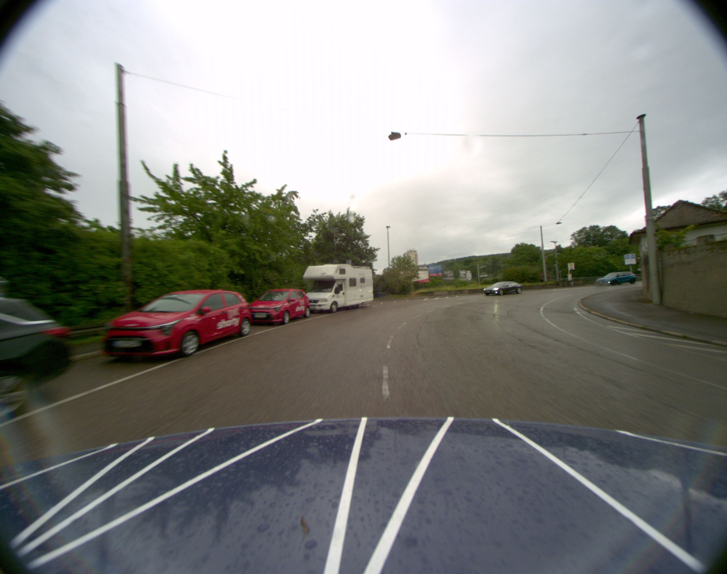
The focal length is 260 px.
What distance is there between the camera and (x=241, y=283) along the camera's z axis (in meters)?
15.4

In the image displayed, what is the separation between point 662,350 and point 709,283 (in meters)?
6.60

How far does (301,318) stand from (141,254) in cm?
703

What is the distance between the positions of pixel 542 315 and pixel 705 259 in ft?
20.9

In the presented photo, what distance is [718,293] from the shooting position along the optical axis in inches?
391

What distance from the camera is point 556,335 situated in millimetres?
9434

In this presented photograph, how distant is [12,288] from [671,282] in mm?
24716

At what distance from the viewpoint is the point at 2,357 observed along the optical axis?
294 cm

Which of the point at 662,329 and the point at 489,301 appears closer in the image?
the point at 662,329

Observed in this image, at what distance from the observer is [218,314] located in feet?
23.1

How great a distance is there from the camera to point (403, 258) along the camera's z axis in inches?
1613

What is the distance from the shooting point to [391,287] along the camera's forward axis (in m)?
28.3

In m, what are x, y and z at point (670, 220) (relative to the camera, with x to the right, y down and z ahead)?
(18.66, -4.20, 15.59)

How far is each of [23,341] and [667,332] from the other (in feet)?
53.9

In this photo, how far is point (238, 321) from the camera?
7.66 meters

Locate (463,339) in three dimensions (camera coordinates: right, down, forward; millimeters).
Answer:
(3333, 1679, 8652)

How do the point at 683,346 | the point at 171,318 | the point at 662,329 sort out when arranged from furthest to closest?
the point at 662,329 → the point at 683,346 → the point at 171,318

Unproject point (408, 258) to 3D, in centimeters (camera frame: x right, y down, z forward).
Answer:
(688, -494, 4050)

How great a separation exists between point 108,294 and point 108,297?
0.10m

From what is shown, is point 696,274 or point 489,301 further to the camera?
point 489,301

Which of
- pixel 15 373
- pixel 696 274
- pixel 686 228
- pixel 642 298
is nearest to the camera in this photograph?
pixel 15 373

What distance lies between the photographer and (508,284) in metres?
38.8

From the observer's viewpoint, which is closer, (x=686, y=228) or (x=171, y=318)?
(x=171, y=318)
